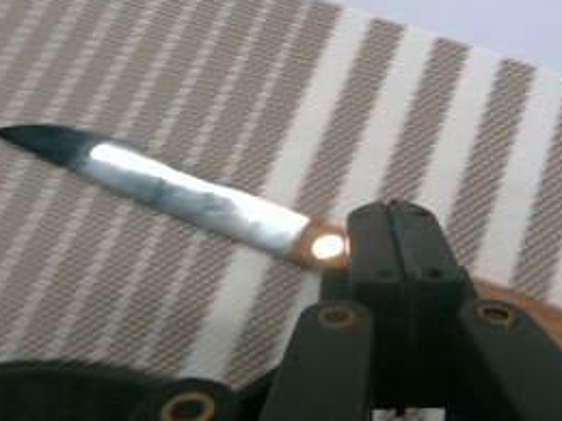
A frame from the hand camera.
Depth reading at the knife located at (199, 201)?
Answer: 148 mm, roughly.
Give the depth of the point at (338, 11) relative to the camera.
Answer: Looks like 159 mm.
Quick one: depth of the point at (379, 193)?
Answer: That's 141 mm.
